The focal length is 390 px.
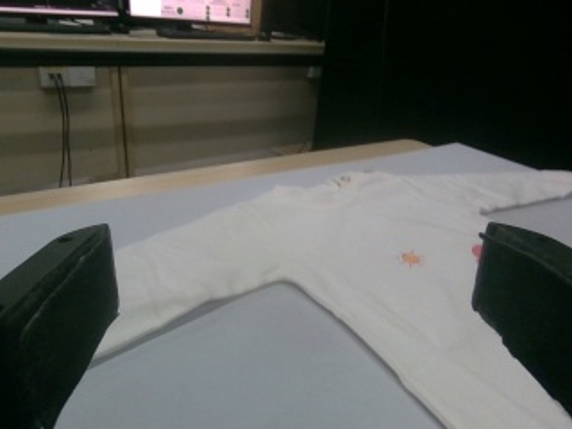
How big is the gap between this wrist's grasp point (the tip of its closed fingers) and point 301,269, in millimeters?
218

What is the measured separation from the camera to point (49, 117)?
122.7 centimetres

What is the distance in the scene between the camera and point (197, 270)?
0.31m

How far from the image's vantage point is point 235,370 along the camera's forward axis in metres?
0.23

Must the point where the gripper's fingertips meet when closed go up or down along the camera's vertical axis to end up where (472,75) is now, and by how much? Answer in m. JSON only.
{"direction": "up", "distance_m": 0.369}

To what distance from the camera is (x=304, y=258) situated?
1.116 feet

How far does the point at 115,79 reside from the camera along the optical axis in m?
1.33

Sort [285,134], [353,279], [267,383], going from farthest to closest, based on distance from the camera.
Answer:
1. [285,134]
2. [353,279]
3. [267,383]

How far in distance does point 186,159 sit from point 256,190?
1.27 meters

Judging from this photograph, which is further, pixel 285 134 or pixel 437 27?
pixel 285 134

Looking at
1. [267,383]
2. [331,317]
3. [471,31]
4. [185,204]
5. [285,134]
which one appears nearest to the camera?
[267,383]

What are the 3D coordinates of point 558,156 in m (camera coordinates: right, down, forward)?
(0.576, -0.123, 0.867)

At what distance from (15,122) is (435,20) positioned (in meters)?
1.32

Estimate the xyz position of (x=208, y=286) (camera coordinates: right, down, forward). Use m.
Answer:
(-0.061, 0.056, 0.296)

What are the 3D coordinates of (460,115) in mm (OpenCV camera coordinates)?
(471, -270, 1093)

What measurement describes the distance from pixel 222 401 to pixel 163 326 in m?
0.07

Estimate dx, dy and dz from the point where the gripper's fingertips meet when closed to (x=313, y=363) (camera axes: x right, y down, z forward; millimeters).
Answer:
(17, 86, 131)

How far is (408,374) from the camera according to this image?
24.2 cm

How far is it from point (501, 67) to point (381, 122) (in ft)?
1.44

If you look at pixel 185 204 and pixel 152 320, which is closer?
pixel 152 320

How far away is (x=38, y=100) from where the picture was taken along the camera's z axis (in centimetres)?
119.0

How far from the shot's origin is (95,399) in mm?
202

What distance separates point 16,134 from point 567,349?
147.3 cm

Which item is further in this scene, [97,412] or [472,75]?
[472,75]

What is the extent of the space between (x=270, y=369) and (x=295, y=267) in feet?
0.35

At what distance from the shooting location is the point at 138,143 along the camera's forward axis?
4.884ft

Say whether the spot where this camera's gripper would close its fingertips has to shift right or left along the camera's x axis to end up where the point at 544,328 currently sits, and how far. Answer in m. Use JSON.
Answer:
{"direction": "right", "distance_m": 0.049}
